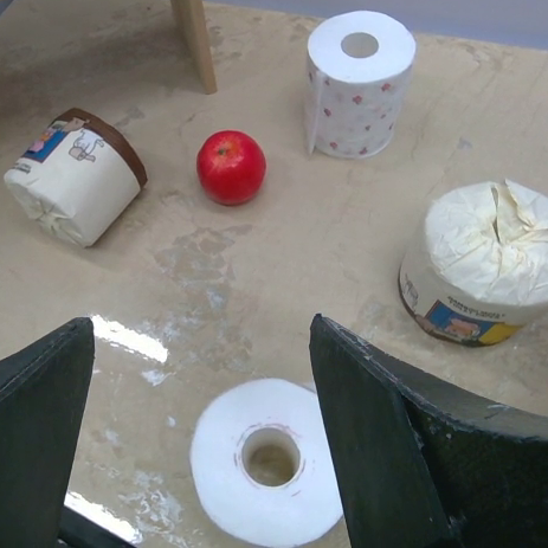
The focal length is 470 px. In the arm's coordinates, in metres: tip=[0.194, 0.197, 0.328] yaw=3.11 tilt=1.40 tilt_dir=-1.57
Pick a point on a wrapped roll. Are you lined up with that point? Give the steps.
Wrapped roll: pixel (76, 176)
Where the gripper would land if it went straight down: (253, 439)
Gap right in the picture ≈ -0.167 m
Gap up in the picture ≈ 0.262 m
Picture right, in the arm's axes = (cos(yaw), sin(yaw)) = (cos(3.11), sin(3.11)) = (-1.000, 0.032)
Picture up, in the arm's axes = (-sin(yaw), cos(yaw)) = (-0.032, -1.000)
Move = gap right × picture right + gap up × picture up = -0.167 × (-1.000, 0.032) + 0.262 × (-0.032, -1.000) = (0.159, -0.267) m
Goal = tip + move = (0.194, 0.197) + (0.159, -0.267) = (0.353, -0.070) m
Length of the move = √(0.159² + (-0.267)²) = 0.311 m
Lined up (within 0.02 m)? 0.311 ≥ 0.02, so no
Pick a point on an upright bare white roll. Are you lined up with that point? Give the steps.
Upright bare white roll: pixel (265, 463)
Where the gripper would land if it went straight down: (253, 439)
Gap right in the picture ≈ 0.006 m
Gap up in the picture ≈ -0.014 m
Picture right, in the arm's axes = (cos(yaw), sin(yaw)) = (cos(3.11), sin(3.11)) = (-1.000, 0.032)
Picture up, in the arm's axes = (-sin(yaw), cos(yaw)) = (-0.032, -1.000)
Move = gap right × picture right + gap up × picture up = 0.006 × (-1.000, 0.032) + (-0.014) × (-0.032, -1.000) = (-0.006, 0.014) m
Goal = tip + move = (0.194, 0.197) + (-0.006, 0.014) = (0.188, 0.211) m
Length of the move = √((-0.006)² + 0.014²) = 0.015 m
Lined up (within 0.02 m)? 0.015 < 0.02, so yes
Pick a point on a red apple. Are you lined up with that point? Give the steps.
Red apple: pixel (230, 166)
Where the gripper would land if it went straight down: (253, 439)
Gap right in the picture ≈ -0.013 m
Gap up in the picture ≈ 0.280 m
Picture right, in the arm's axes = (cos(yaw), sin(yaw)) = (cos(3.11), sin(3.11)) = (-1.000, 0.032)
Picture up, in the arm's axes = (-sin(yaw), cos(yaw)) = (-0.032, -1.000)
Move = gap right × picture right + gap up × picture up = -0.013 × (-1.000, 0.032) + 0.280 × (-0.032, -1.000) = (0.004, -0.280) m
Goal = tip + move = (0.194, 0.197) + (0.004, -0.280) = (0.198, -0.083) m
Length of the move = √(0.004² + (-0.280)²) = 0.280 m
Lined up (within 0.02 m)? 0.280 ≥ 0.02, so no
